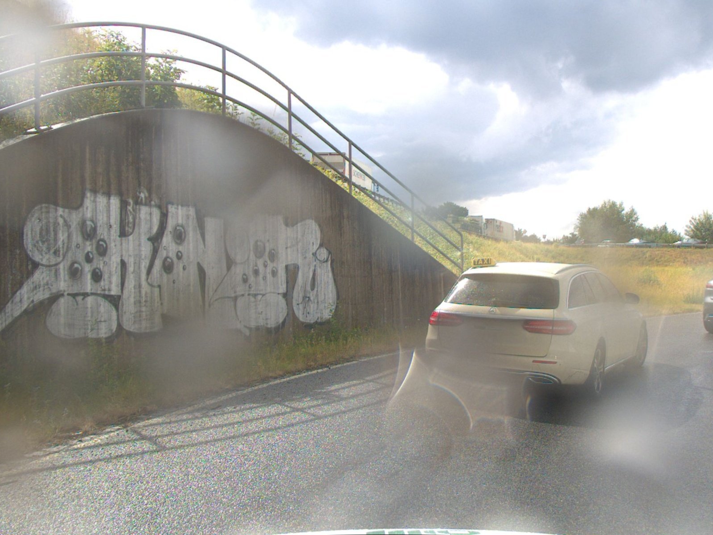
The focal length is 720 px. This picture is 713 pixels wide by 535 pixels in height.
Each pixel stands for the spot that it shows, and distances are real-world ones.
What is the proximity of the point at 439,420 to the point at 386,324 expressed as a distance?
8053mm

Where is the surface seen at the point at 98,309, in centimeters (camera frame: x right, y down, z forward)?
(-338, 52, 958)

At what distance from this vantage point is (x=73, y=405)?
7.62 meters

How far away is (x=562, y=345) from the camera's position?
23.4 ft

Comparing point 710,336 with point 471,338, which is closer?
point 471,338

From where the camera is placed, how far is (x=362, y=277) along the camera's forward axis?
14.9m

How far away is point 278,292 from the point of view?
12904 mm

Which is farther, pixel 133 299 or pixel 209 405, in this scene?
pixel 133 299

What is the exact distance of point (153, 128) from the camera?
10.5 m

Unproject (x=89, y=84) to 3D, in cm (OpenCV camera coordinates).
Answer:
(-400, -262, 1095)

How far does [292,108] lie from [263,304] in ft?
12.2

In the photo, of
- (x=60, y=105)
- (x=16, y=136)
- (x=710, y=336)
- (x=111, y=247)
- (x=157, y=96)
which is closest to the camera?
(x=16, y=136)

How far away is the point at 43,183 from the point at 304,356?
169 inches

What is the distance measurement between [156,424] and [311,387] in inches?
90.2

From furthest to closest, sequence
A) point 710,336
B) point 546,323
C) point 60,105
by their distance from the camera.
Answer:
1. point 710,336
2. point 60,105
3. point 546,323

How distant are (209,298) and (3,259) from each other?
3.68 m

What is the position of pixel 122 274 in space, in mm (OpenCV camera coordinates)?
(-3182, 91, 9917)

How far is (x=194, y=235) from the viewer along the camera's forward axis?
11190 mm

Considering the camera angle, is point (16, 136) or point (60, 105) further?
point (60, 105)

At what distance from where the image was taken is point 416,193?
1679 cm

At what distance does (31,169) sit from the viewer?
28.3 ft

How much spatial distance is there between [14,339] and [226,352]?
3.80 metres

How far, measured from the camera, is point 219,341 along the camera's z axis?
1160 cm
